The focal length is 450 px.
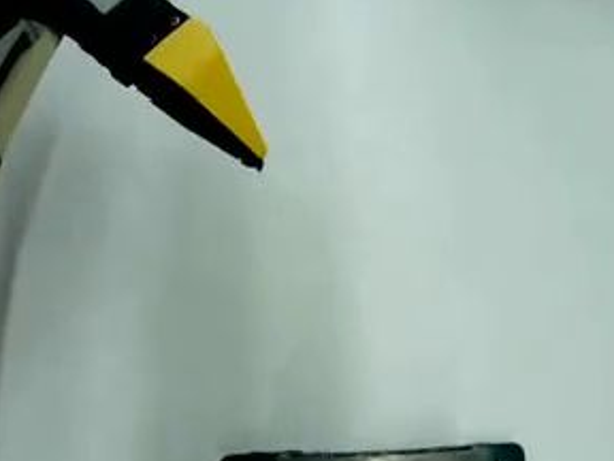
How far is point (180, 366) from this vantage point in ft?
0.654

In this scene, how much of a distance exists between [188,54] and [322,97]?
17.1 cm

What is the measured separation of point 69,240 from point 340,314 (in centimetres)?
16.1

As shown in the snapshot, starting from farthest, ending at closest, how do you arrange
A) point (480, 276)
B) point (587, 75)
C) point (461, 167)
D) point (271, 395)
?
point (587, 75) → point (461, 167) → point (480, 276) → point (271, 395)

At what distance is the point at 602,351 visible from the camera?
19.4cm

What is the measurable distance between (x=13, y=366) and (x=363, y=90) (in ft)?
0.866

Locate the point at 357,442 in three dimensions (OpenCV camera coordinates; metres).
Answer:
(0.022, 0.091, 0.179)

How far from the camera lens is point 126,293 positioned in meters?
0.219

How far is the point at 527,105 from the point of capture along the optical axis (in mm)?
279

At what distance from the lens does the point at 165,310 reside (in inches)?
8.41

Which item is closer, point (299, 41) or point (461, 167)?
point (461, 167)

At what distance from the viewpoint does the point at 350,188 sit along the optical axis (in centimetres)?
24.4

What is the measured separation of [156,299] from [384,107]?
175 mm

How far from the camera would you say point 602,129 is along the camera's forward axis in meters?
0.271

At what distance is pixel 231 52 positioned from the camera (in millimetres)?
310

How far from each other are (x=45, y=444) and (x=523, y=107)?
13.74 inches

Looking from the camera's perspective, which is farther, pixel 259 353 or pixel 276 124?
pixel 276 124

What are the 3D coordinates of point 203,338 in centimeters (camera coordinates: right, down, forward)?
(-4.9, 5.0, 20.6)

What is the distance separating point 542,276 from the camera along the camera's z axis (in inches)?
8.49

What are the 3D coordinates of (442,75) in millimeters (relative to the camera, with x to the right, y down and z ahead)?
(90, -110, 291)

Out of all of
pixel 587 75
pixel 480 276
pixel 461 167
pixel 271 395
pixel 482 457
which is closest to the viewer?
pixel 482 457

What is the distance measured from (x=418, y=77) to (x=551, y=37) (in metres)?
0.151
